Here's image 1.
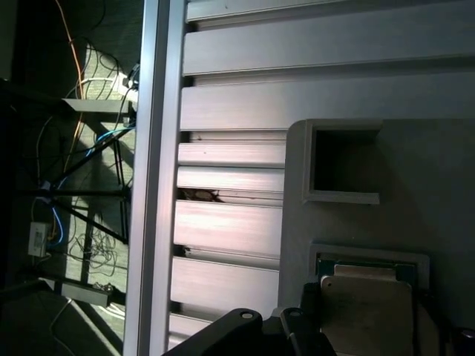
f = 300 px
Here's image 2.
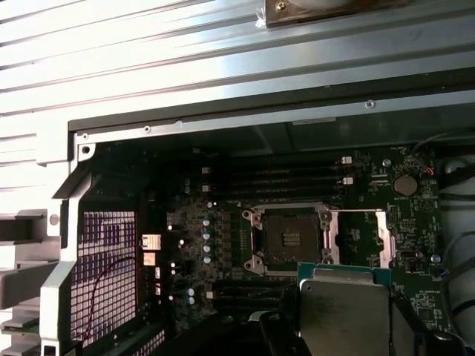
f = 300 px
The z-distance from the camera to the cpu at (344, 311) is 14.4 cm.
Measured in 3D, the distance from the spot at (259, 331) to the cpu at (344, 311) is 5.1 cm.
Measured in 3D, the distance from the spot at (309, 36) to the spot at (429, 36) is 12.3 cm.
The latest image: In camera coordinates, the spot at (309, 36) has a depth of 32.0 cm.
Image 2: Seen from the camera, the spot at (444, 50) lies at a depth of 30.3 cm.
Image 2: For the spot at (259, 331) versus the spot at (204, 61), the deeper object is the spot at (204, 61).
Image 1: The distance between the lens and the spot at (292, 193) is 16.9 cm.
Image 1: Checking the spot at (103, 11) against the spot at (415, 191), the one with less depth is the spot at (415, 191).
